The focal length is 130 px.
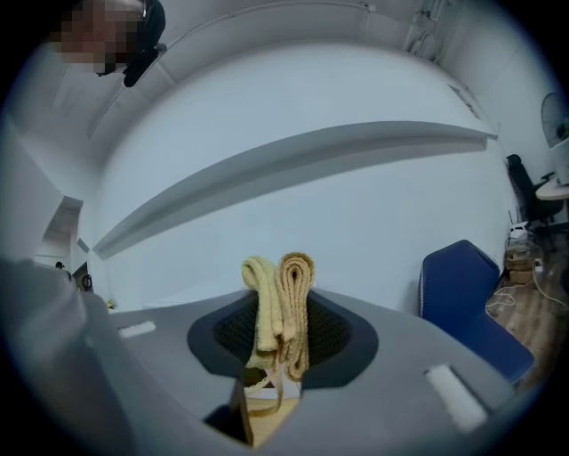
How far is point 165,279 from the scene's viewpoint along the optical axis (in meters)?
0.67

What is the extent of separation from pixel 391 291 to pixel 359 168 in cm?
64.0

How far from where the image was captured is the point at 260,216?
648mm

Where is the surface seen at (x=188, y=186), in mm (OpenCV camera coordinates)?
(-521, -201, 631)

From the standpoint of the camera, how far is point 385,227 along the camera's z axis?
1.849 feet

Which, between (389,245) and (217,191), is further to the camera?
(217,191)

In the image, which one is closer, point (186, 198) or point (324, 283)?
point (324, 283)

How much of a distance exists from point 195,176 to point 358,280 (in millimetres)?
927

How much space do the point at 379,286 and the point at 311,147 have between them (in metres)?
0.75

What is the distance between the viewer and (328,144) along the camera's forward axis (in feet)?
2.03

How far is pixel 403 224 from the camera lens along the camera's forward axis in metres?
0.55

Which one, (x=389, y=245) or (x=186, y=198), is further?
(x=186, y=198)

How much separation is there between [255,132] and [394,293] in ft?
3.31

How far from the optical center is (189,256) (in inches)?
26.30

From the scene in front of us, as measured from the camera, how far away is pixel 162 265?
0.69 metres

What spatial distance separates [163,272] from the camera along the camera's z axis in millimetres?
682

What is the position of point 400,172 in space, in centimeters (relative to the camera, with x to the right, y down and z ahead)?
(65.1, -28.7, 58.9)

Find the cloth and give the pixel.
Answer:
(279, 299)
